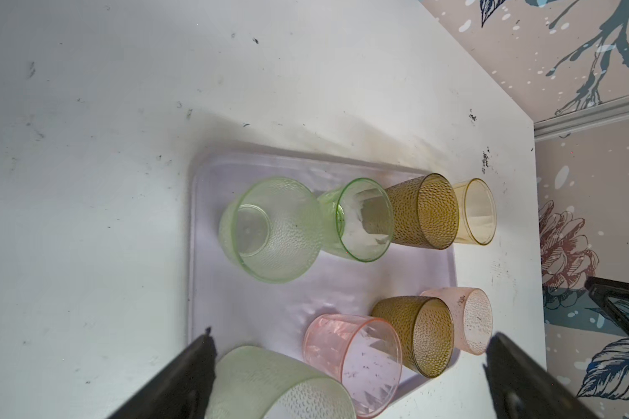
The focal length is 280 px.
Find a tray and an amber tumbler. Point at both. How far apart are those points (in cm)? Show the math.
Tray: pixel (255, 313), depth ≈ 26.6 cm
Amber tumbler: pixel (423, 197), depth ≈ 29.4 cm
Offset across the image ≈ 19.3 cm
Depth offset = 29.4 − 26.6 = 2.8 cm
Distance = √(offset across the image² + depth offset²) = √(19.3² + 2.8²) = 19.5 cm
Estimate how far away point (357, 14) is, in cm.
41.6
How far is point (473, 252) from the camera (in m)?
0.528
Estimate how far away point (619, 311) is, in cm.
29.9
